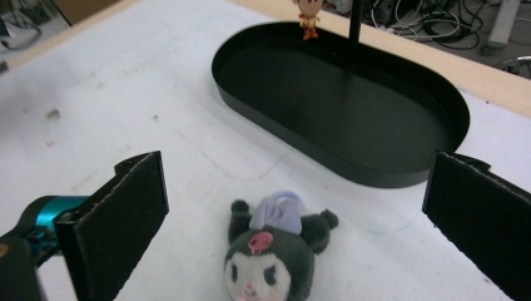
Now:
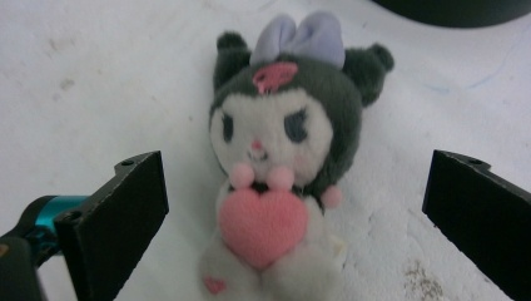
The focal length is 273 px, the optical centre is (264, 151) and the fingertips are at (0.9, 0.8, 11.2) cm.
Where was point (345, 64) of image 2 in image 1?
[302, 231]
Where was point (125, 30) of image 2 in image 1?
[174, 192]
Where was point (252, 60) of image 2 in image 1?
[250, 225]
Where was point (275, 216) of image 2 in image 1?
out of view
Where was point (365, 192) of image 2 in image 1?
out of view
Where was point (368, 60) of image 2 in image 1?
[318, 224]
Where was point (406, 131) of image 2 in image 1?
[355, 264]
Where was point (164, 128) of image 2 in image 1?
[196, 262]
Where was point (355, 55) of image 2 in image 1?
[310, 221]
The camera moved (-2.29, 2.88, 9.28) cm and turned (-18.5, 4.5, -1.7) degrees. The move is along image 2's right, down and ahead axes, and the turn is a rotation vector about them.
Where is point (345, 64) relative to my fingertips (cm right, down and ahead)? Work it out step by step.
In image 1: (302, 231)
Lens distortion: small
Corrected for the turn = (302, 231) rotated by (18.5, -4.5, 1.7) degrees = (278, 141)
Shift in y = 141 - 64 = 77 px
Pixels from centre = 141 - 151 = -10 px
Depth = (focal length * move down - pixels from centre * move ahead) / shift = (273 * 2.88 - (-10) * 9.28) / 77 = (786.24 - (-92.8)) / 77 = 879.04 / 77 = 11.4 cm
Right of the camera = (x - centre x) * depth / focal length = (345 - 264) * 11.4 / 273 = 3.4 cm
Down from the camera = (y - centre y) * depth / focal length = (64 - 151) * 11.4 / 273 = -3.6 cm
Offset = (right, down, depth) - fingertips = (3.4, -3.6, 11.4) - (0.9, 0.8, 11.2) = (2.5, -4.4, 0.2) cm
Between the fingers? no
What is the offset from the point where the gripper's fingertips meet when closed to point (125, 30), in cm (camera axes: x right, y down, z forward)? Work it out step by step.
In image 1: (174, 192)
Lens distortion: small
Corrected for the turn = (174, 192) rotated by (18.5, -4.5, 1.7) degrees = (149, 100)
Shift in y = 100 - 30 = 70 px
Pixels from centre = 100 - 151 = -51 px
Depth = (focal length * move down - pixels from centre * move ahead) / shift = (273 * 2.88 - (-51) * 9.28) / 70 = (786.24 - (-473.28)) / 70 = 1259.52 / 70 = 18.0 cm
Right of the camera = (x - centre x) * depth / focal length = (125 - 264) * 18.0 / 273 = -9.2 cm
Down from the camera = (y - centre y) * depth / focal length = (30 - 151) * 18.0 / 273 = -8.0 cm
Offset = (right, down, depth) - fingertips = (-9.2, -8.0, 18.0) - (0.9, 0.8, 11.2) = (-10.1, -8.8, 6.8) cm
Between the fingers? no
